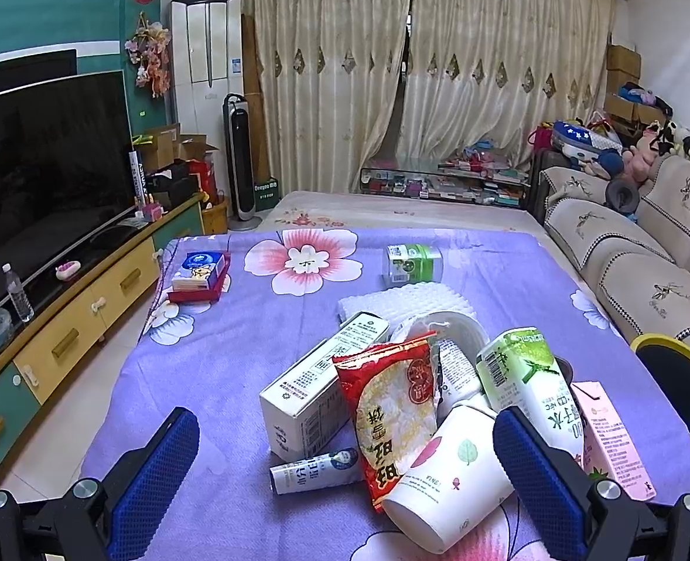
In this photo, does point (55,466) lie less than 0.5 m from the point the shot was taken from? no
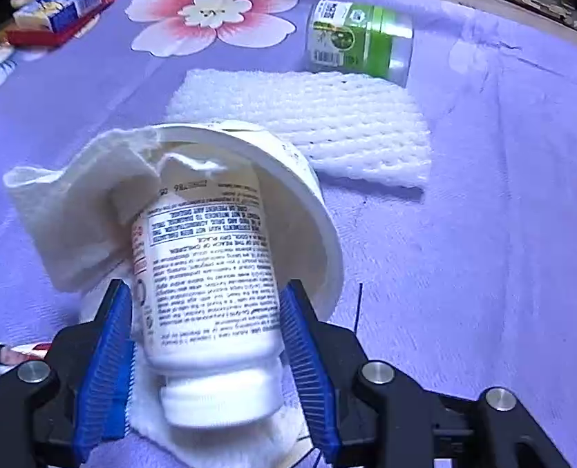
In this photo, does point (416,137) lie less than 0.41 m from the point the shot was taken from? yes
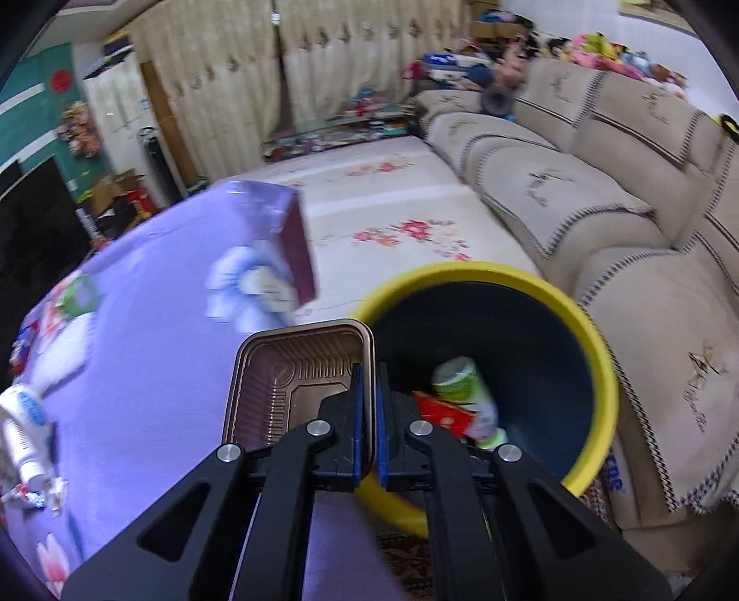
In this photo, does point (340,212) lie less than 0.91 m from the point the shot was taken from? no
